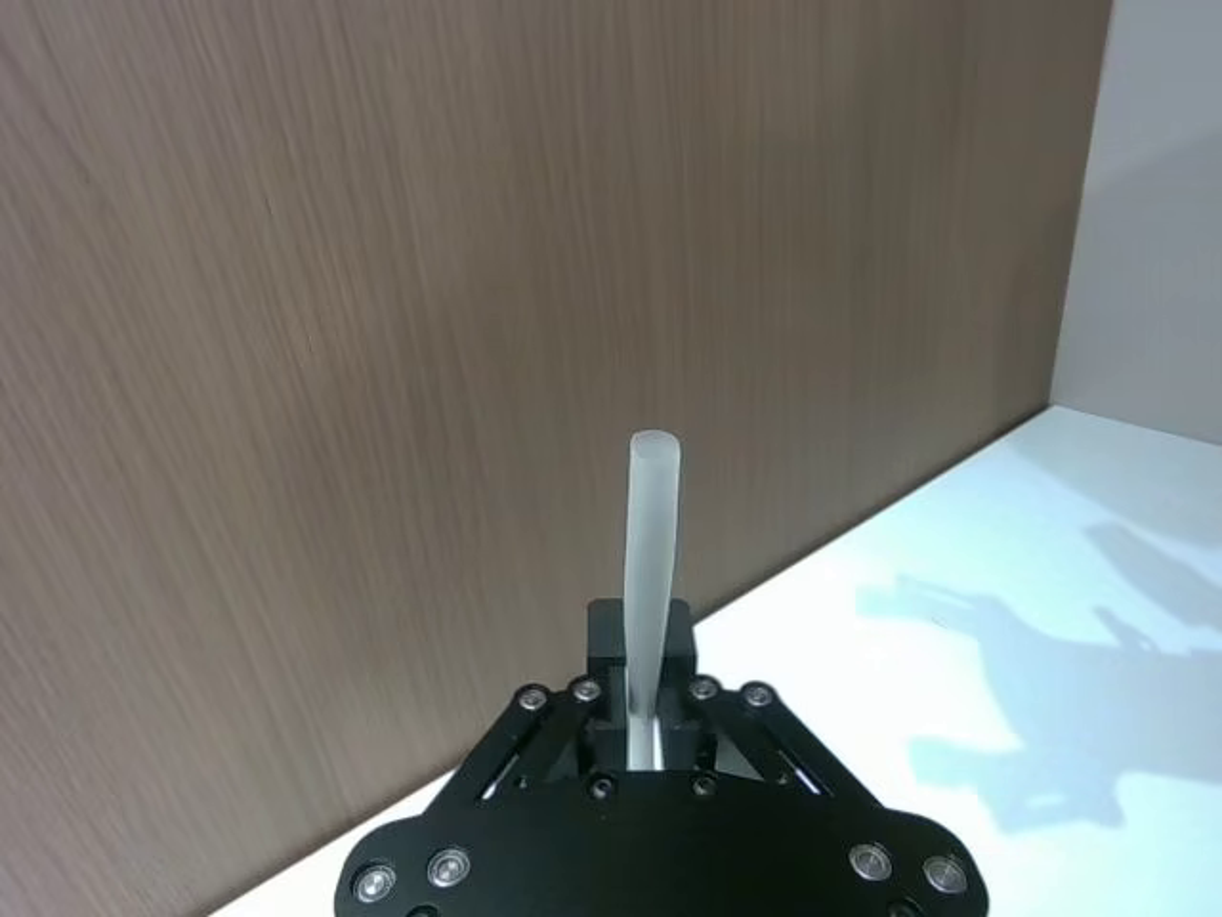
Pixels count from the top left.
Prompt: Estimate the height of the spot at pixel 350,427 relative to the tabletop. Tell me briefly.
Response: It's 17.9 centimetres up.

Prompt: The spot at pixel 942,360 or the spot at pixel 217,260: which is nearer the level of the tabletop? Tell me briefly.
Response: The spot at pixel 942,360 is lower.

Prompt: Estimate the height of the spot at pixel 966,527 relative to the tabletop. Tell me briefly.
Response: Its height is 0.0 centimetres.

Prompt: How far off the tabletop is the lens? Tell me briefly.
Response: It's 29.7 centimetres up.

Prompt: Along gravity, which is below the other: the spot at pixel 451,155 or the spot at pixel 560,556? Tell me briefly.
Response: It's the spot at pixel 560,556.

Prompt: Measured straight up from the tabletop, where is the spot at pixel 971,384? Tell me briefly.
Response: Its height is 6.6 centimetres.

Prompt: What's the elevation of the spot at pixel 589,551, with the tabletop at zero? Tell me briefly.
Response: Its height is 7.2 centimetres.

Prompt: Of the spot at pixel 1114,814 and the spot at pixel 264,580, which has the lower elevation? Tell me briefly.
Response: The spot at pixel 1114,814 is lower.

